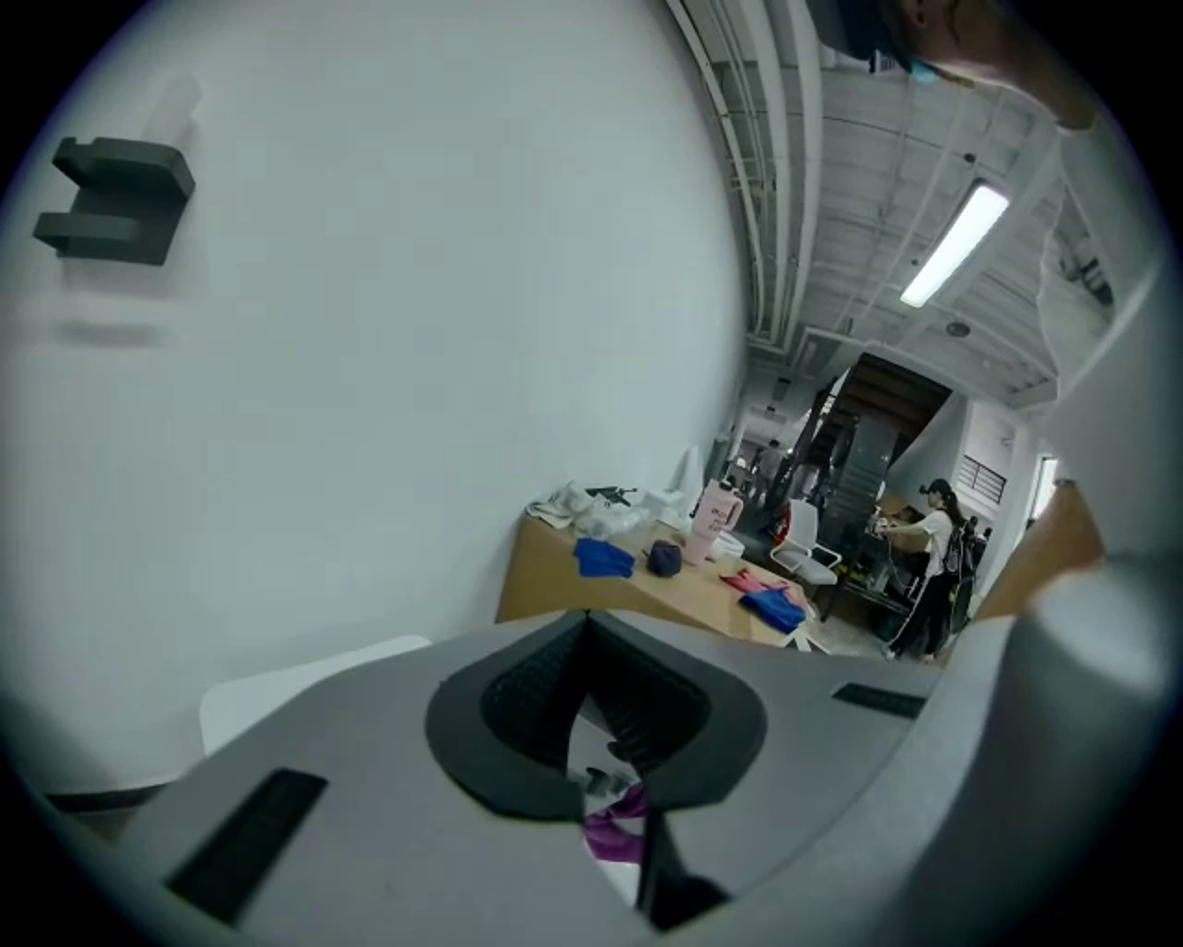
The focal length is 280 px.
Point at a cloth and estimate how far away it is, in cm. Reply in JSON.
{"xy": [597, 557], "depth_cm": 61.3}
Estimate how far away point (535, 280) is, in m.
0.487
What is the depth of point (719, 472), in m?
3.145
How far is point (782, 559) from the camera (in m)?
2.255
